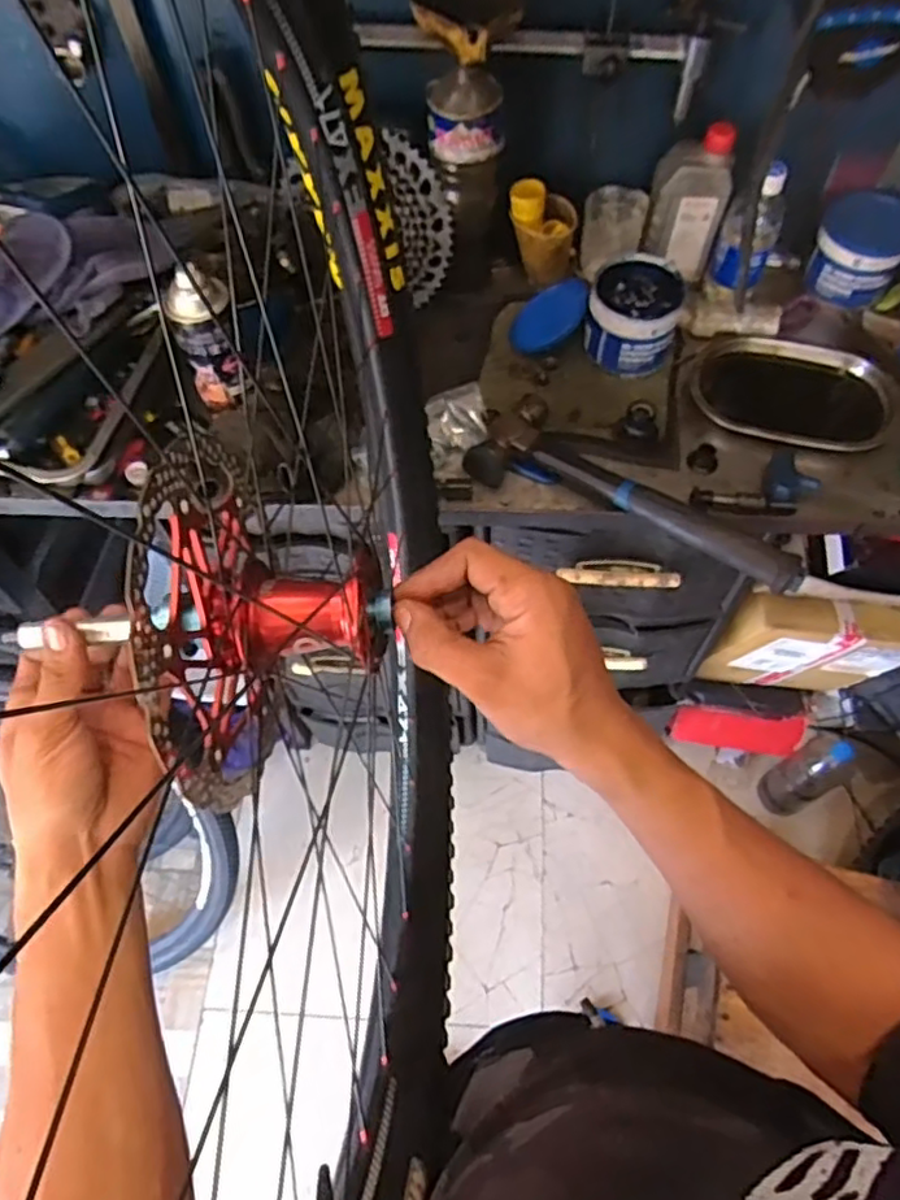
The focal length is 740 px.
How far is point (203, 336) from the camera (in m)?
0.716
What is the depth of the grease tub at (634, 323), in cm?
83.9
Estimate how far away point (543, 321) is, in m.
0.863
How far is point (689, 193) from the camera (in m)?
0.817
